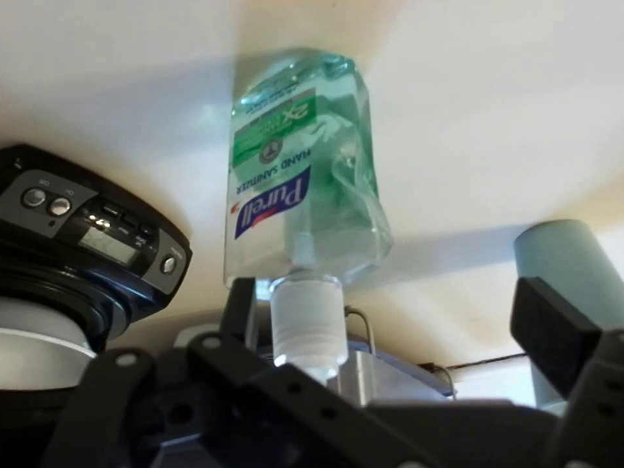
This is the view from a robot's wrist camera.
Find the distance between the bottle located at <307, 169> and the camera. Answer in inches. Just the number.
7.2
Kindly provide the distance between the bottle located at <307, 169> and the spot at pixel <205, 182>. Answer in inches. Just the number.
5.3
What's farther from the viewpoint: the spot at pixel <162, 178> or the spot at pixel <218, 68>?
spot at pixel <162, 178>
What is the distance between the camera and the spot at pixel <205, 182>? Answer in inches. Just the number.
11.8
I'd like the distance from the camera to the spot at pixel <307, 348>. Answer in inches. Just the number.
6.4
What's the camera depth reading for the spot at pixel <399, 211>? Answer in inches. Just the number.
13.3
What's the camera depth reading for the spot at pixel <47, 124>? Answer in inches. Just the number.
10.0
